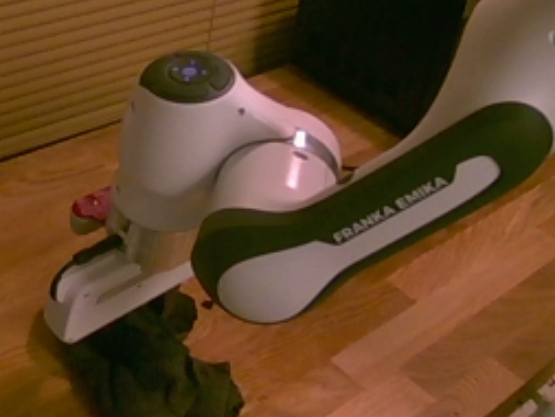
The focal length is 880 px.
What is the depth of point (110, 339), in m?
0.819
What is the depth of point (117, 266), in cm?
73.2
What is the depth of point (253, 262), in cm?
59.0
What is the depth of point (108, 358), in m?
0.847
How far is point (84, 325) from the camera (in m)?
0.753
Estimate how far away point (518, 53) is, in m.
0.532
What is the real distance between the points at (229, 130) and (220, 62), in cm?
5.4
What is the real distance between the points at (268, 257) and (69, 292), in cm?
20.7
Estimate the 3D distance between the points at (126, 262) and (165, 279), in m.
0.074
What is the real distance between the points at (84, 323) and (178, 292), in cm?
13.0
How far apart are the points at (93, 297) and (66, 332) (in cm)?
4.1
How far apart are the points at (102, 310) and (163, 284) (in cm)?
7.1
